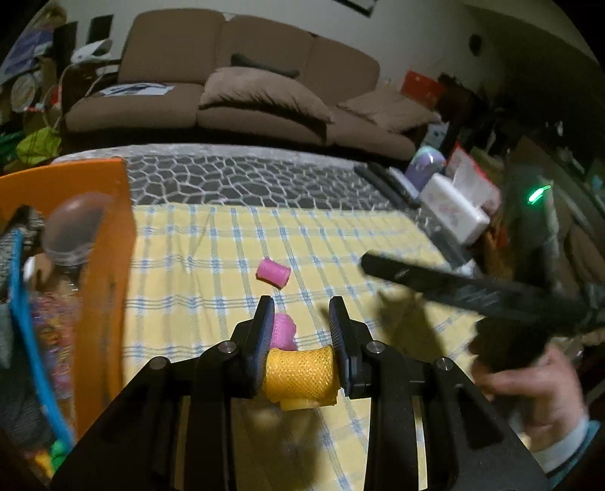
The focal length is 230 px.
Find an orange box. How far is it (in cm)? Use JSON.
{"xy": [104, 292], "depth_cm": 10.9}
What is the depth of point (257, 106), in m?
0.760
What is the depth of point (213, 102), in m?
0.700
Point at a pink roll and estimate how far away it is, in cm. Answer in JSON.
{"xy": [269, 271], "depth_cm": 22.9}
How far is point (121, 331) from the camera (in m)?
0.139
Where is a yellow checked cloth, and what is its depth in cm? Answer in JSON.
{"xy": [196, 258], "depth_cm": 22.6}
